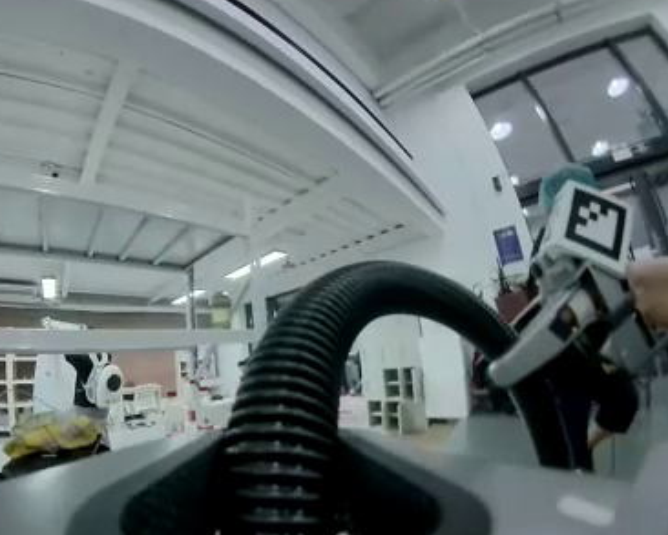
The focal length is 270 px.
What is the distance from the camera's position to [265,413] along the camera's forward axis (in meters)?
0.078

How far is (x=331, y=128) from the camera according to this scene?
5.746 feet

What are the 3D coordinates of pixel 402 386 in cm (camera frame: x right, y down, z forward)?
(94.5, 153.8, 348.0)

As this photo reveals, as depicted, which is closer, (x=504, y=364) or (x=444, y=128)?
(x=504, y=364)

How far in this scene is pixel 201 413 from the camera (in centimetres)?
81.2

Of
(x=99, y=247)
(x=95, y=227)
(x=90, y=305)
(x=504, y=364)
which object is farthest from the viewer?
(x=90, y=305)

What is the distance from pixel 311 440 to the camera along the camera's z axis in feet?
0.264

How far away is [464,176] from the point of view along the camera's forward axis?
370.9 cm

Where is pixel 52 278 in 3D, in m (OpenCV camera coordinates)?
(-3.892, 0.069, 2.601)

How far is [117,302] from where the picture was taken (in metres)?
4.212

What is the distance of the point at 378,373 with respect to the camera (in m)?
3.729

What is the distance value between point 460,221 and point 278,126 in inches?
115.14

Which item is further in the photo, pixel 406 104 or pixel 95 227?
pixel 406 104

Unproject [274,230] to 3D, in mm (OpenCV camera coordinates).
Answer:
(-673, -431, 3122)

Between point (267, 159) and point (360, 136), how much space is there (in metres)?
0.785

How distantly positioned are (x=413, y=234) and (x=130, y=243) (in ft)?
11.994

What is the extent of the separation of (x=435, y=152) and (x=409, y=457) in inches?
176.60

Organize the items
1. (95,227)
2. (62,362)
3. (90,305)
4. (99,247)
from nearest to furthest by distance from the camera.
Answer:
(95,227) < (99,247) < (62,362) < (90,305)

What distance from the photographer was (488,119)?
377.2 centimetres

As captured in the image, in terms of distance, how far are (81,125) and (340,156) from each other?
1.855m

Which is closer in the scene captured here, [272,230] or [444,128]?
[272,230]

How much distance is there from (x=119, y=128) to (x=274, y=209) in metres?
1.829

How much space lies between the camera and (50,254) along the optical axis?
804 millimetres
